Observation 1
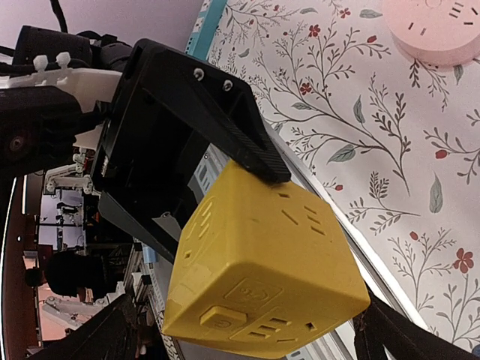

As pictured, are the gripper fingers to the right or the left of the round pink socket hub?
left

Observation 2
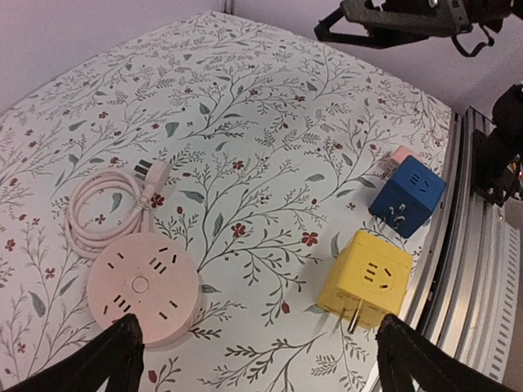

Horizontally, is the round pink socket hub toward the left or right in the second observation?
left

